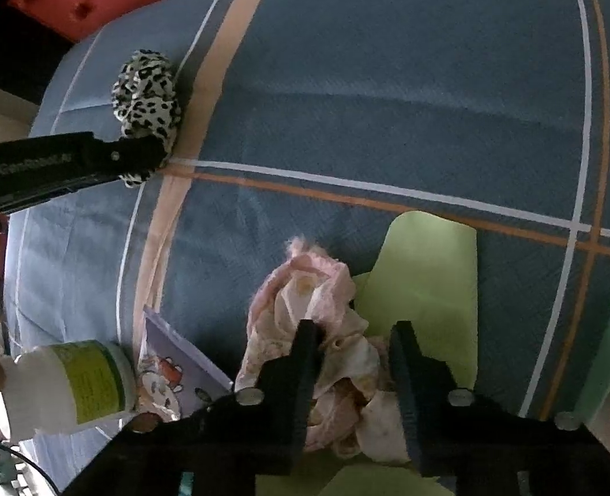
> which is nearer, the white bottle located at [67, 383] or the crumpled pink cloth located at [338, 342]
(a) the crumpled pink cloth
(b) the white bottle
a
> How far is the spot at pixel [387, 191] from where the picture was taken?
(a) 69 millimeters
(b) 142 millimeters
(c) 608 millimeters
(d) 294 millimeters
b
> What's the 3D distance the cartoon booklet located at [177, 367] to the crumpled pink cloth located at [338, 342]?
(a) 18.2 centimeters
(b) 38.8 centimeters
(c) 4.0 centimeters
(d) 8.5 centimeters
d
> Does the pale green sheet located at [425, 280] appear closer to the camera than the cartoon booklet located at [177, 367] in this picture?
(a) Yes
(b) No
a
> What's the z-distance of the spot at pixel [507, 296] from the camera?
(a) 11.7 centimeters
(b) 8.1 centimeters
a
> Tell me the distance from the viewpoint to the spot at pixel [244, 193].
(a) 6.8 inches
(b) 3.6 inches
a
